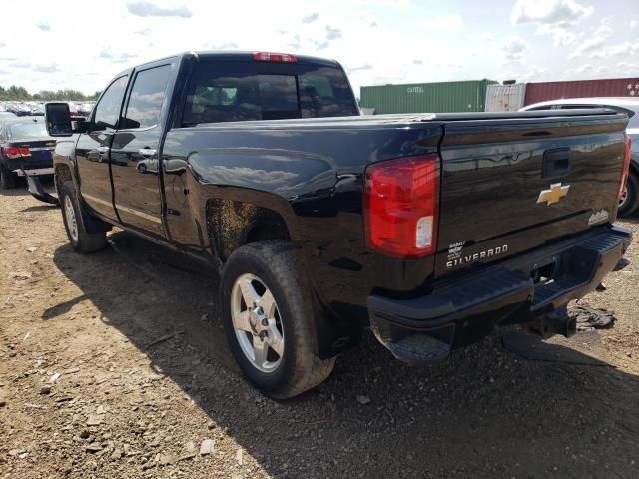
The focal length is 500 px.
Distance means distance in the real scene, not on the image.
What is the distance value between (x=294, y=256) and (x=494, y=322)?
1.03 m

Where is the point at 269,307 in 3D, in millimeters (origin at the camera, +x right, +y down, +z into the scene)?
(-278, 377, 2736)

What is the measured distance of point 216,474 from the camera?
2.37 meters

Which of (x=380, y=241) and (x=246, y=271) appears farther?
(x=246, y=271)

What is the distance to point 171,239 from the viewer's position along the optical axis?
3.78m

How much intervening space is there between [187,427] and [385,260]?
1.51 m

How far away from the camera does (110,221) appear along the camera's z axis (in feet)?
16.3

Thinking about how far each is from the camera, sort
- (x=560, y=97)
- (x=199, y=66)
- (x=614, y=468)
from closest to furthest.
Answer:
(x=614, y=468) → (x=199, y=66) → (x=560, y=97)

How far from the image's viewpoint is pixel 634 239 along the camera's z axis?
233 inches

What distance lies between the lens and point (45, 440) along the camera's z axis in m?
2.64

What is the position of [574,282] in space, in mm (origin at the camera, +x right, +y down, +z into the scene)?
(1396, 238, 2715)

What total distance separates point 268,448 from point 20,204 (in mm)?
9172

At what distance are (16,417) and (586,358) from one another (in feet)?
11.6

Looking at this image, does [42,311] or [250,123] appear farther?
[42,311]

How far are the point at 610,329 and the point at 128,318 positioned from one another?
3.75 meters

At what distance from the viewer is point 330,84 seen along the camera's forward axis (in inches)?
176

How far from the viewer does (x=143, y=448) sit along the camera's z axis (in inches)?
101

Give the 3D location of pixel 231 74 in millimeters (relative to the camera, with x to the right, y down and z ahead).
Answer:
(-671, -1255, 3770)

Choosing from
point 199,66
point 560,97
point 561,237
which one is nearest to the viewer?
point 561,237

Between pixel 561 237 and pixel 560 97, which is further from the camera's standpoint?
pixel 560 97

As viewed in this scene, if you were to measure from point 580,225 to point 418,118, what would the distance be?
4.70 feet

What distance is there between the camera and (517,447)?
248cm

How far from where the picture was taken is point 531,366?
3164mm
